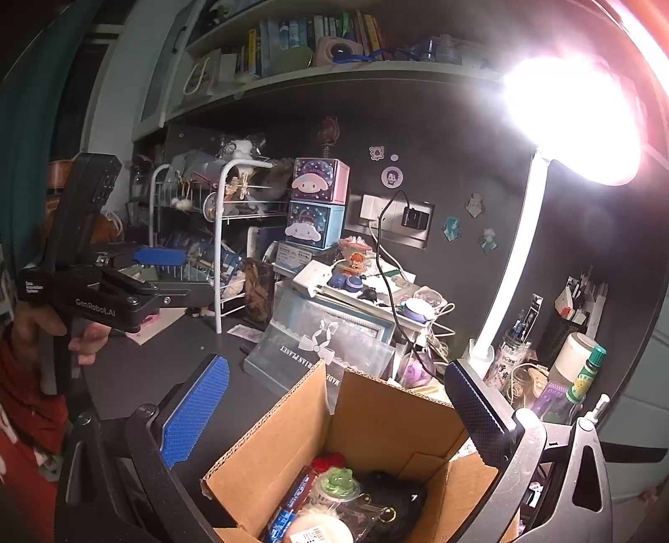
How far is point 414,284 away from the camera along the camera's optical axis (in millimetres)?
556

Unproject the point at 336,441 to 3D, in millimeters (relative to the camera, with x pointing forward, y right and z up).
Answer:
(252, 2, -177)

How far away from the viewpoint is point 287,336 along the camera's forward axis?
0.451 m

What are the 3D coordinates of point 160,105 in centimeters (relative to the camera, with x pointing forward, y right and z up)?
(54.5, -57.5, 59.6)

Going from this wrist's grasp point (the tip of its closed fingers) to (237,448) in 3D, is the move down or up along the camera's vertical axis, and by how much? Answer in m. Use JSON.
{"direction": "down", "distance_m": 0.063}

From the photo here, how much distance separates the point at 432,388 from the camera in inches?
16.48

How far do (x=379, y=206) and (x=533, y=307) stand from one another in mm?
402

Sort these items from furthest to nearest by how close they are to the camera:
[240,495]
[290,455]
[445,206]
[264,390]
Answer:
[445,206] → [264,390] → [290,455] → [240,495]

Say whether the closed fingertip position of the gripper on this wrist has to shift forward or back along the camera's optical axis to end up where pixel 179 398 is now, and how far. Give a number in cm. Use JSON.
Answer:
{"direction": "back", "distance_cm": 5.7}

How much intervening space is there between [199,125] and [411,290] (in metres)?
0.795

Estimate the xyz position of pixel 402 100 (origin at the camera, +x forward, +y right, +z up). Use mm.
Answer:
(346, 118, 317)

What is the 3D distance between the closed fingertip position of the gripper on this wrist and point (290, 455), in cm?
13.3

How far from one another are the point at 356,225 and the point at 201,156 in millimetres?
441

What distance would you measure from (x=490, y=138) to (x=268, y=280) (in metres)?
0.572

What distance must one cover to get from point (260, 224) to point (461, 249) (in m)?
0.484

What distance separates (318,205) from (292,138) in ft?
0.997

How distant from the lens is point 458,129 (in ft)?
1.383

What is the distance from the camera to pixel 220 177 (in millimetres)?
414

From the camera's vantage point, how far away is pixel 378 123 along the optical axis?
50.4 centimetres

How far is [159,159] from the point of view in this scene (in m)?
0.735

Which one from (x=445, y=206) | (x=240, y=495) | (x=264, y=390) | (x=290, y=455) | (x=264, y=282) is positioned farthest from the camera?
(x=264, y=282)

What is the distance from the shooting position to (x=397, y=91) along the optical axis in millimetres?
314

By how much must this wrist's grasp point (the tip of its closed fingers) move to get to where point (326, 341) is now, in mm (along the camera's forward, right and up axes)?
(298, -14, -60)

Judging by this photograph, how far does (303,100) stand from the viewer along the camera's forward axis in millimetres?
423

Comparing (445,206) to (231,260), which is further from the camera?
(231,260)

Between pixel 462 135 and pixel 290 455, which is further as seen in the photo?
pixel 462 135

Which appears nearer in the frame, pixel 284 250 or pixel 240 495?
pixel 240 495
